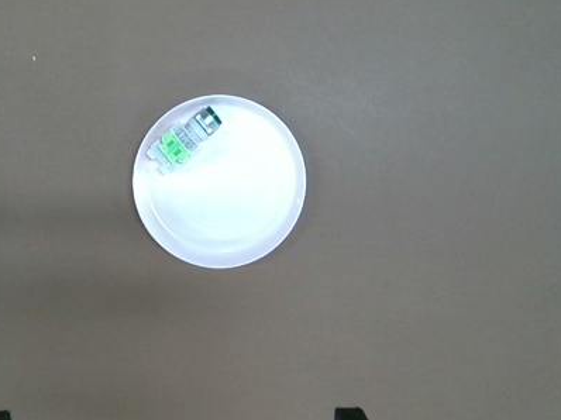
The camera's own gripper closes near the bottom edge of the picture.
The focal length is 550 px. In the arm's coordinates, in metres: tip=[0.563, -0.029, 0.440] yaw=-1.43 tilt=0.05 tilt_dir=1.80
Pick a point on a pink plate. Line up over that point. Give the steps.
Pink plate: pixel (243, 227)
Where the gripper would land: (217, 226)
Error right in the image ≈ 0.028 m
Error up in the image ≈ -0.001 m
Image right, in the arm's axes = (cos(yaw), sin(yaw)) = (cos(-1.43), sin(-1.43)) = (0.140, -0.990)
Image up, in the arm's axes = (-sin(yaw), cos(yaw)) = (0.990, 0.140)
Move = error right × image right + error up × image up = 0.028 × (0.140, -0.990) + (-0.001) × (0.990, 0.140) = (0.003, -0.028) m
New position = tip + move = (0.563, -0.029) + (0.003, -0.028) = (0.566, -0.057) m
Length of the move = √(0.003² + (-0.028)²) = 0.028 m
Lined up already (within 0.02 m)? 0.028 ≥ 0.02, so no
